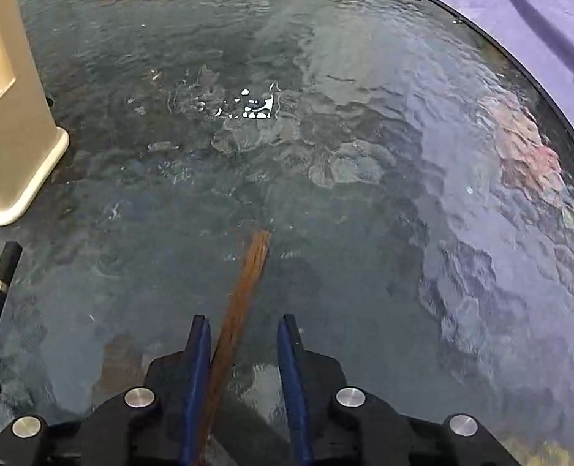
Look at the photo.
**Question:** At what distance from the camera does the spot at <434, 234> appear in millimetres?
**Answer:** 163 mm

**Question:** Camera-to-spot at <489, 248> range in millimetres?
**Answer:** 162 mm

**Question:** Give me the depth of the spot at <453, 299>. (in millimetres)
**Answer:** 147 mm

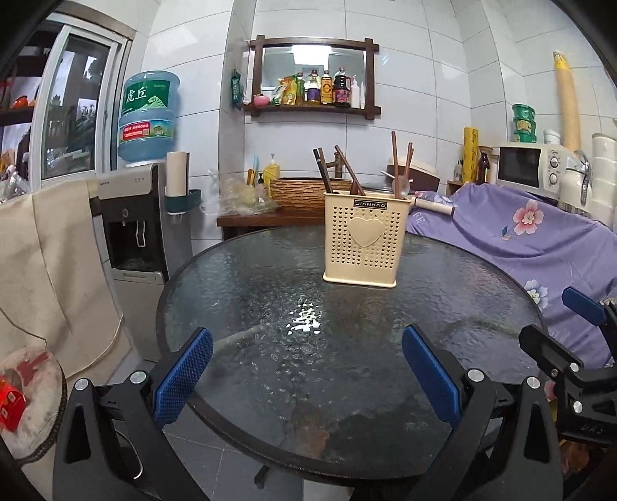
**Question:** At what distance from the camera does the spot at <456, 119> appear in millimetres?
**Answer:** 1135 mm

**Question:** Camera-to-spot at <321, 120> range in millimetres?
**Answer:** 1191 mm

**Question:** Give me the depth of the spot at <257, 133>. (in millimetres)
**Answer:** 1219 mm

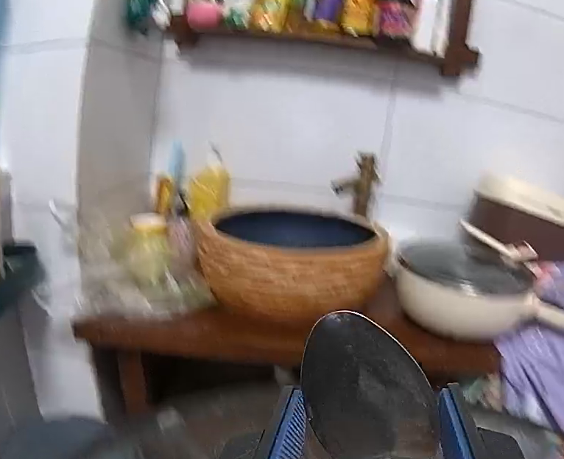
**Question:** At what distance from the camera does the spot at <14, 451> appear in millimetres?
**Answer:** 712 mm

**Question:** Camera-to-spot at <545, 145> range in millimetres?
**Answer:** 1074 mm

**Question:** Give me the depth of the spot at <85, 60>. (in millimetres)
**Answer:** 705 mm

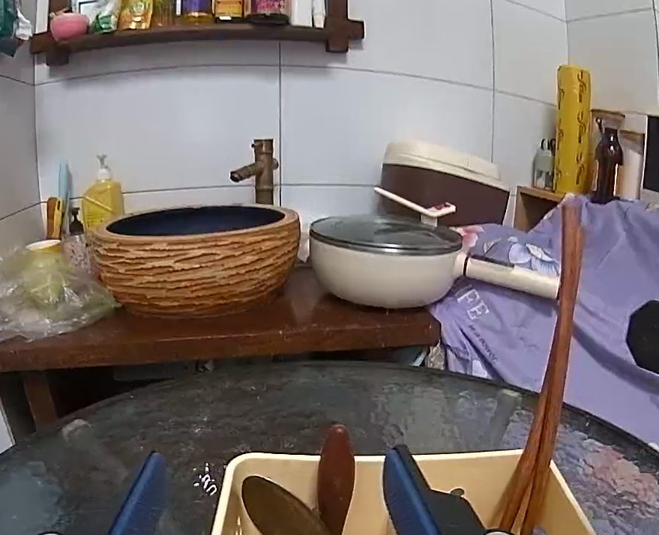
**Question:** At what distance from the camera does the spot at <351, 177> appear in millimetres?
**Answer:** 1146 mm

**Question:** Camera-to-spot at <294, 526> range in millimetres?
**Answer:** 171 mm

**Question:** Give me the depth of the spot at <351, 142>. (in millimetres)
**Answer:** 1124 mm

